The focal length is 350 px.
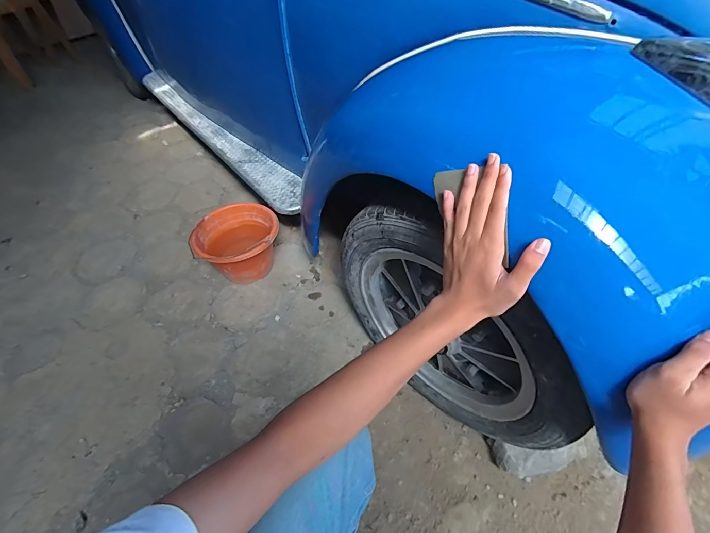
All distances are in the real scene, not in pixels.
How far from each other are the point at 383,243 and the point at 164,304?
74.7cm

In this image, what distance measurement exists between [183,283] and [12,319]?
52.8cm

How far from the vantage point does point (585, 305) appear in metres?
0.404

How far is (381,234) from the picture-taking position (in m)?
0.621

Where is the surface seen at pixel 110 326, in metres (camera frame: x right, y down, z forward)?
(-0.695, 0.169, 0.996)

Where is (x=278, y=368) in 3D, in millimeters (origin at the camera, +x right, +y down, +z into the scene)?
(-195, 261, 895)

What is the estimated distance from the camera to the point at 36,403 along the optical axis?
872 mm

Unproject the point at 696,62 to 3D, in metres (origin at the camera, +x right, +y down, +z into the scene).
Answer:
(0.358, -0.214, 0.368)

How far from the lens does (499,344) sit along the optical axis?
611mm

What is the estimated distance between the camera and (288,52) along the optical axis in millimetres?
760

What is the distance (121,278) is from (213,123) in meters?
0.644

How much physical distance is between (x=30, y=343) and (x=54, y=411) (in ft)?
0.922

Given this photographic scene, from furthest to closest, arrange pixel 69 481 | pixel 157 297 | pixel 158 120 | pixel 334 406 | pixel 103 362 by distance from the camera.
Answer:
pixel 158 120 → pixel 157 297 → pixel 103 362 → pixel 69 481 → pixel 334 406

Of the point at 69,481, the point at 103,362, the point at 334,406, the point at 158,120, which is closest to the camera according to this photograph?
the point at 334,406

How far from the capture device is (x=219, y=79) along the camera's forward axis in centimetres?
131.4

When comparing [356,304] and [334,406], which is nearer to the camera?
[334,406]

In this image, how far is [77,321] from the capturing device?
101.3cm

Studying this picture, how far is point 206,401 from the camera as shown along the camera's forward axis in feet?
2.836

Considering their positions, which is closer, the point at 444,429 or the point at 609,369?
the point at 609,369

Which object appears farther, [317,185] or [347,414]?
[317,185]

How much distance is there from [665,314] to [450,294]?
0.220 meters

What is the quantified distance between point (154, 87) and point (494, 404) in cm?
178.3

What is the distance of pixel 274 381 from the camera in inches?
34.58
